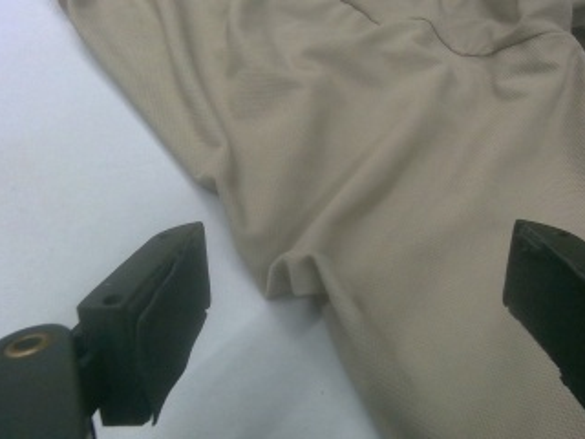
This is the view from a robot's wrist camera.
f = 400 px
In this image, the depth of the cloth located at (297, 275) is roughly 139 millimetres.
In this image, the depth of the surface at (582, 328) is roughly 70 millimetres.
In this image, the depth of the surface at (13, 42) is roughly 216 millimetres.
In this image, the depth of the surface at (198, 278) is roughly 90 millimetres.
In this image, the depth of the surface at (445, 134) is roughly 180 millimetres.
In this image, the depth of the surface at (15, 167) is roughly 171 millimetres.
